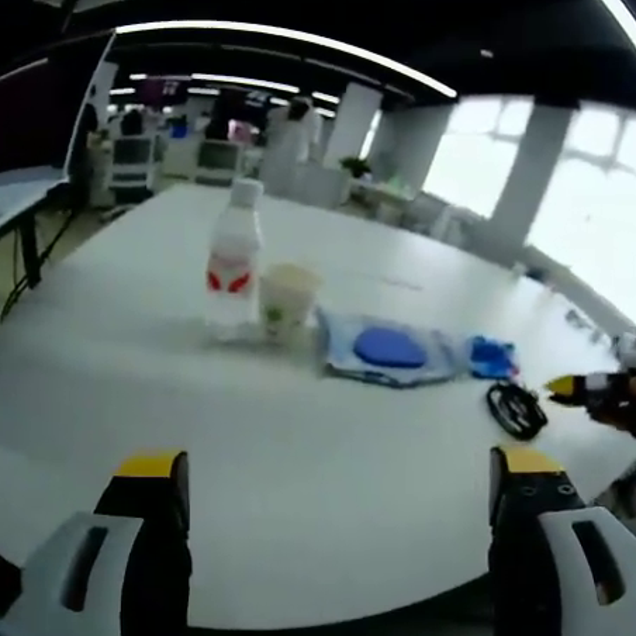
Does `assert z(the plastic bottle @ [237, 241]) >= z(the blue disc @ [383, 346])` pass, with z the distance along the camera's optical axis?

No

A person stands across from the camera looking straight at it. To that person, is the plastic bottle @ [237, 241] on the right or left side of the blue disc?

Right

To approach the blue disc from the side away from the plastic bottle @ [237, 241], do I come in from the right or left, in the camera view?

Right

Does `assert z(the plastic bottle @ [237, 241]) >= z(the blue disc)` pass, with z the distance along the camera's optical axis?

No

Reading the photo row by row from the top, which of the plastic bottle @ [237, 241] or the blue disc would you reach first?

The plastic bottle

